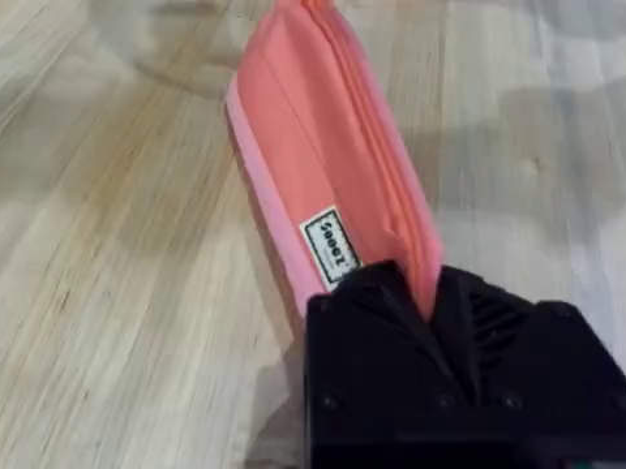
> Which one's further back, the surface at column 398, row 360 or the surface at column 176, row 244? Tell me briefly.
Probably the surface at column 176, row 244.
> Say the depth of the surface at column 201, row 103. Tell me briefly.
About 12.8 in.
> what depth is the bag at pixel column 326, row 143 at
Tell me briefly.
Its depth is about 8.3 in.
